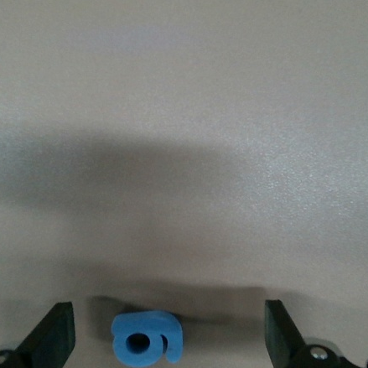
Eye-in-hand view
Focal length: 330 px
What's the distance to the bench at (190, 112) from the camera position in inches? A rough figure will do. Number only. 6
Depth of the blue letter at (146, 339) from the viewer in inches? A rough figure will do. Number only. 6
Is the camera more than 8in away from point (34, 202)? nope
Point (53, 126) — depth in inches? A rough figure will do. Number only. 6
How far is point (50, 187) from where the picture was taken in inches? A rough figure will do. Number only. 6
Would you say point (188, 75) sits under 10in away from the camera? yep
